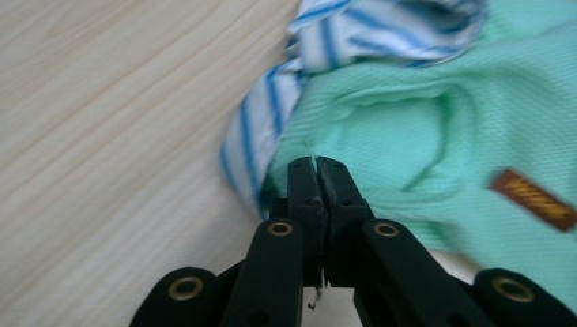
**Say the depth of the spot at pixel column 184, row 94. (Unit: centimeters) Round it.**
15 centimeters.

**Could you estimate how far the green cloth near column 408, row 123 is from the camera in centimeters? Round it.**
14 centimeters.

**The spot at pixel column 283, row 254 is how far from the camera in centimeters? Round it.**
6 centimeters.

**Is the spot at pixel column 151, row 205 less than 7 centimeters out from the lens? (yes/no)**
No.

